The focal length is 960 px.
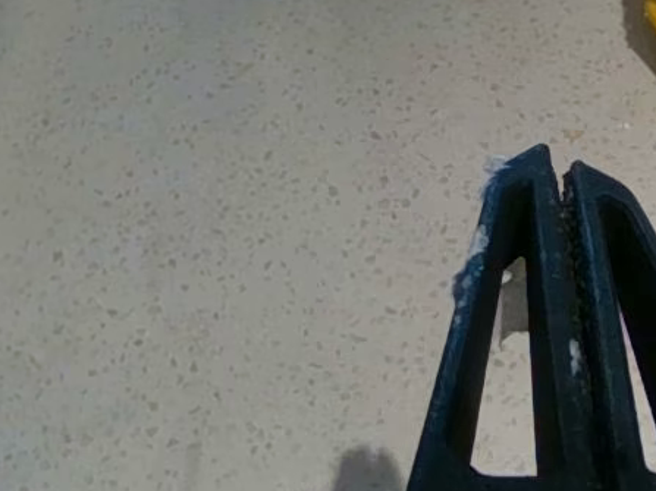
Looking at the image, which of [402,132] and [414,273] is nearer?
[414,273]

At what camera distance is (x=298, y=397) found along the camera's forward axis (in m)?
0.360

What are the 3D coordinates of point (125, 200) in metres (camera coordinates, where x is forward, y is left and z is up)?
(0.413, 0.082, 0.019)

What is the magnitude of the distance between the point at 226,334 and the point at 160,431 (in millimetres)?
43

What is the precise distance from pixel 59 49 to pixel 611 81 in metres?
0.253

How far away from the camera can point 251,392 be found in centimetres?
36.4

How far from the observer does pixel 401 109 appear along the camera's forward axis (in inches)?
16.43

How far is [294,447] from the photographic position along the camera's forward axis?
13.84 inches

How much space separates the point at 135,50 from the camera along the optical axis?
45.3cm

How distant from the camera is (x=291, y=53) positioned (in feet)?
1.446

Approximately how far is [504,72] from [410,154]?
6.0 cm

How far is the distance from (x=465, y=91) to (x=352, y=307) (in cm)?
11.4

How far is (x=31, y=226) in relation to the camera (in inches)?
16.27

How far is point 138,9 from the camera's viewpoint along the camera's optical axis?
465mm

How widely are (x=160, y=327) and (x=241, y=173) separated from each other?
74 mm

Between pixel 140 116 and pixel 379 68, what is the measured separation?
0.107m

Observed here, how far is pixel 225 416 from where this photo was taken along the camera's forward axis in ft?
1.184

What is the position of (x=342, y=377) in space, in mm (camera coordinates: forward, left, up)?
(362, -7, -49)

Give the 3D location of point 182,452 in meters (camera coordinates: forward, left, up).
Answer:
(0.357, 0.050, -0.074)
